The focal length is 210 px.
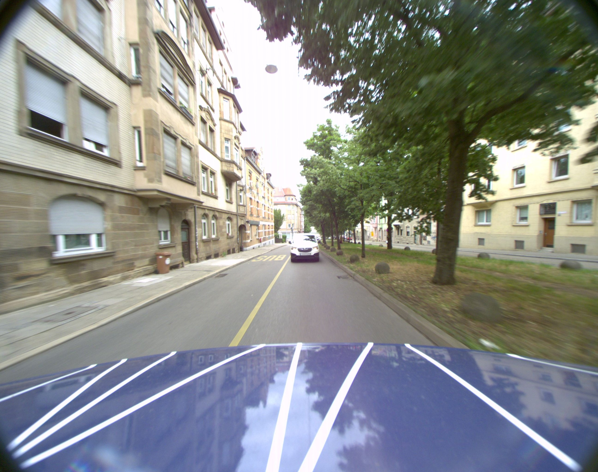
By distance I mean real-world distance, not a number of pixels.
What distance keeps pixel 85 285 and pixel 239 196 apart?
632 inches

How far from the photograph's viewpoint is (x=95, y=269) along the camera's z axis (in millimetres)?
6500

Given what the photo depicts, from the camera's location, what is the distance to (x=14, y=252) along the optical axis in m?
4.67

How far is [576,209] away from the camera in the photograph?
14417mm

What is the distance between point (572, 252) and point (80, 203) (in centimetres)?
2671

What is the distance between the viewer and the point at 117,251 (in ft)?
23.8

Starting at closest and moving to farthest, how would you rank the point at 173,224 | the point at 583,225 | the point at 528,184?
the point at 173,224 → the point at 583,225 → the point at 528,184

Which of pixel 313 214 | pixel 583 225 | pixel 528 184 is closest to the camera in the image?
pixel 583 225

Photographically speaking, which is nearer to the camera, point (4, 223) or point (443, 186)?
point (4, 223)

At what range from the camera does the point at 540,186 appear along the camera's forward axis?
53.7ft

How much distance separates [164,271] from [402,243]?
40793 mm

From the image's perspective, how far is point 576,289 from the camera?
213 inches

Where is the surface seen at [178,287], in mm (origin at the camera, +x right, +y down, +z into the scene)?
(-4240, 1721, 7294)

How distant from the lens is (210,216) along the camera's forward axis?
14685 millimetres

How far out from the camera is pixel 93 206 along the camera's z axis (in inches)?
257

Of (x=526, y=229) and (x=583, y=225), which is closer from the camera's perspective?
(x=583, y=225)

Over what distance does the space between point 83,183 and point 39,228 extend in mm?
1724

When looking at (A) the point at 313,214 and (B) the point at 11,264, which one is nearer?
(B) the point at 11,264

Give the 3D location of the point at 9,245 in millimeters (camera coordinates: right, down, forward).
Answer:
(-6347, 164, 4589)

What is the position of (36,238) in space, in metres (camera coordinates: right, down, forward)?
(-6.34, 0.01, 5.06)

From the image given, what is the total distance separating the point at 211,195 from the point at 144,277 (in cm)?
798

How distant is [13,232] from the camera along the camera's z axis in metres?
4.66

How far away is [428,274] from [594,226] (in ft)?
49.9
